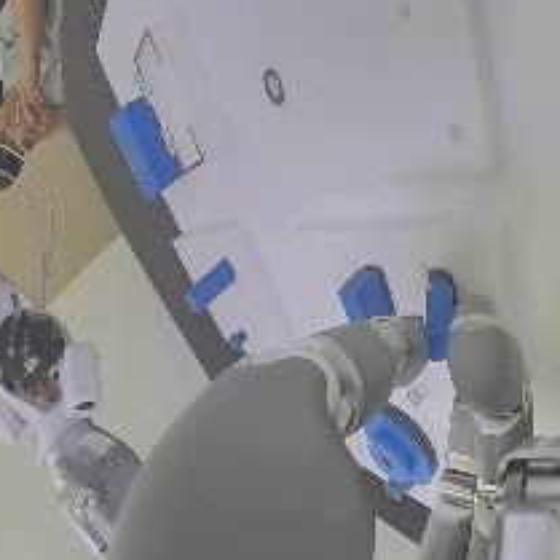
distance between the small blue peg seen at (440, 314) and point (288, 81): 9.8 cm
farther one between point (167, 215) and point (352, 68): point (167, 215)
